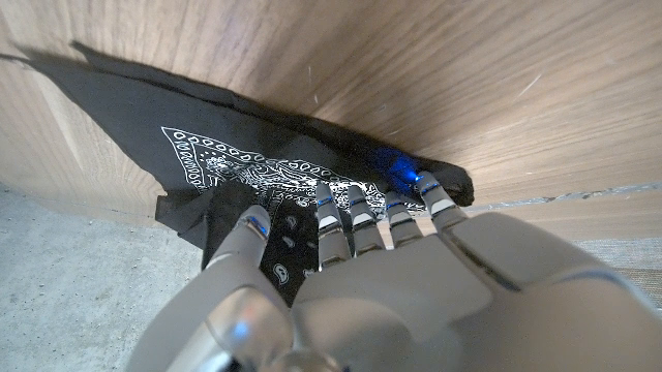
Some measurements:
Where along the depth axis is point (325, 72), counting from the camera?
~106 millimetres
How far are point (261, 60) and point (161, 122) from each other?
~88 millimetres
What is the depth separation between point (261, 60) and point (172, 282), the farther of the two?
~622 millimetres
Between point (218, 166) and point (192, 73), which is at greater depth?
point (218, 166)
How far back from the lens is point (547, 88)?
~104 millimetres
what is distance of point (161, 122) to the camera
~147 millimetres
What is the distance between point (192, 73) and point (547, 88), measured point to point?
~167 millimetres
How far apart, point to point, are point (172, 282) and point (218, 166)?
~737 millimetres
